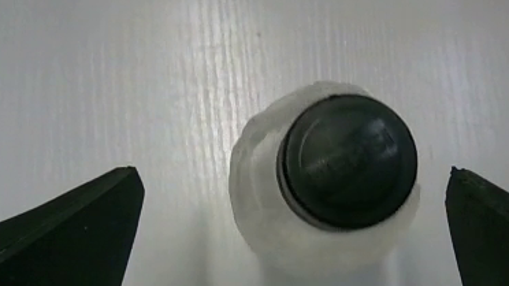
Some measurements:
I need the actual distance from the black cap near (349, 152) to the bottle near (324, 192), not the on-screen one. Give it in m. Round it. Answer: Roughly 0.01 m.
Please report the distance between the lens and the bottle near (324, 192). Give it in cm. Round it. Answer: It's roughly 11 cm from the lens.
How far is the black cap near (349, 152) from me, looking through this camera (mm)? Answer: Maybe 111 mm.
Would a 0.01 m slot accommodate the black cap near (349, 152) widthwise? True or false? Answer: False
